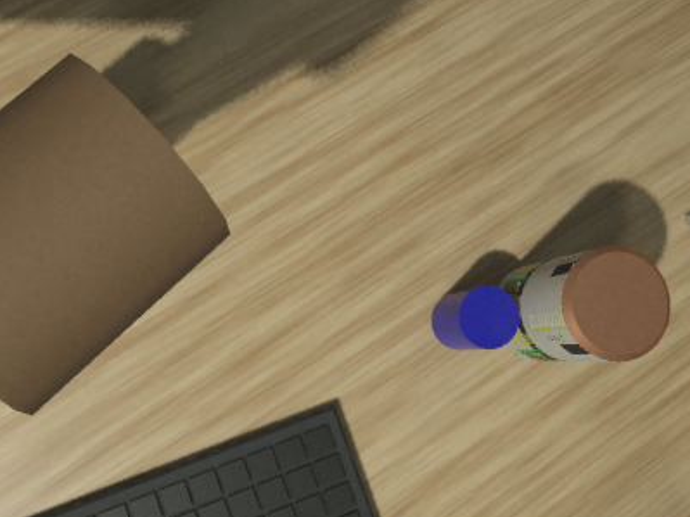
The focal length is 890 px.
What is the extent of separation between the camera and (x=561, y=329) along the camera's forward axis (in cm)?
51.0

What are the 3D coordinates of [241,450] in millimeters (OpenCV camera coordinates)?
(-65, 121, 561)

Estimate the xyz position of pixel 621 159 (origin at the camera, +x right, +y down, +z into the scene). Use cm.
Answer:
(20.0, -7.2, 64.7)

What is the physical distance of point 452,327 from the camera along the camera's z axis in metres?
0.56

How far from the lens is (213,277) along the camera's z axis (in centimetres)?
58.4

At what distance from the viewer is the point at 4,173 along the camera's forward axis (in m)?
0.19

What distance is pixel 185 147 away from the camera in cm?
58.9

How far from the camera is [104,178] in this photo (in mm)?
196

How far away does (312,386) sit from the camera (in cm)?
58.8

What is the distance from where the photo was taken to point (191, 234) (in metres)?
0.21

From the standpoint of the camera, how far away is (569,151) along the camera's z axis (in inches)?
25.22
